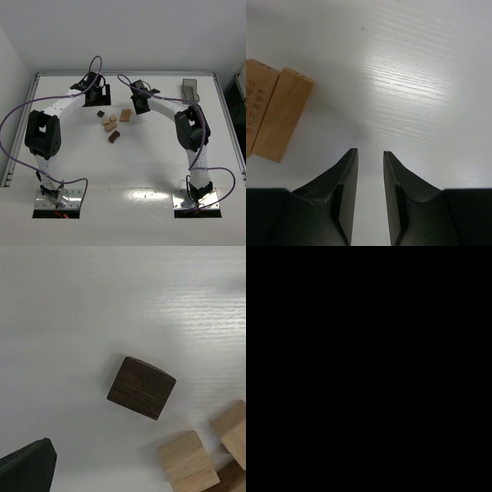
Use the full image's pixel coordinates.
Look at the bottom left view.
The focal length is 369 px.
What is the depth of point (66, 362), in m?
0.236
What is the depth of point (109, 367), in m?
0.241
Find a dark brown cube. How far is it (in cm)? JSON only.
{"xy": [140, 388], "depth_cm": 23.0}
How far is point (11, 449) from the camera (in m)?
0.246
